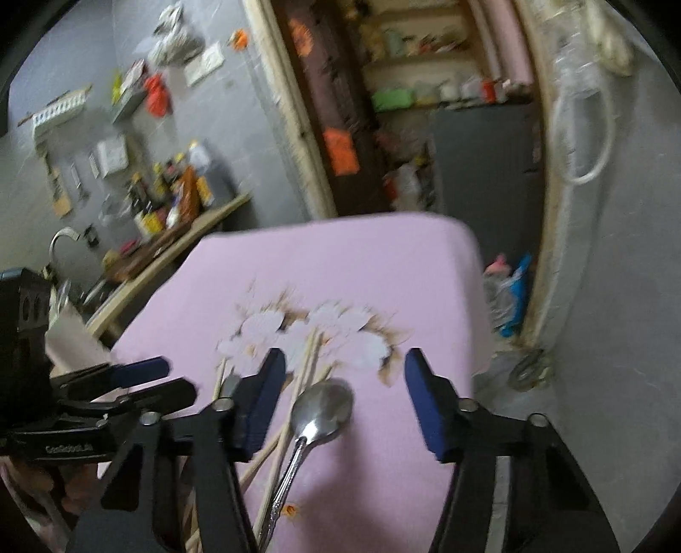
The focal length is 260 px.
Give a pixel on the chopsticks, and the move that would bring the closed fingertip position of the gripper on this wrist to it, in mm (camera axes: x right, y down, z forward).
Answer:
[309,362], offset (-27, 24, 74)

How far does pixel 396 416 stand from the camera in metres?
0.147

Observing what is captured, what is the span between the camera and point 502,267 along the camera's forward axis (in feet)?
3.229

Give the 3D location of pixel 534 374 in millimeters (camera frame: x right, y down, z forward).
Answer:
(703, 317, 726)

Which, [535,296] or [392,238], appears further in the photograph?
[535,296]

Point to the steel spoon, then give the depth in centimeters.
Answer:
(324, 409), 15.8 centimeters

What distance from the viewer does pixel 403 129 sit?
154.5 centimetres

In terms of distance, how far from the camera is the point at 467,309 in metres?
0.201

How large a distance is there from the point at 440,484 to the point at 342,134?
1.511 metres

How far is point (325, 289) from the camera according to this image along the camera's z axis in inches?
10.73

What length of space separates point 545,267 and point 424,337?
0.724 metres

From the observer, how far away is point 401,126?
5.055 feet

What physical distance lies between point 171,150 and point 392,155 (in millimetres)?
1351

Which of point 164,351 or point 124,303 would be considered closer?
point 164,351

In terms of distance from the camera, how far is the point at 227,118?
631mm

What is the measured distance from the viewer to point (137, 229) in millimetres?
823

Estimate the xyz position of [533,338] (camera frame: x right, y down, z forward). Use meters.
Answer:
(0.715, 0.192, 0.777)

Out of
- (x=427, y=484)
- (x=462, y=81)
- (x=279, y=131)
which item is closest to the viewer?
(x=427, y=484)

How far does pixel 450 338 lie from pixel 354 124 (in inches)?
54.91
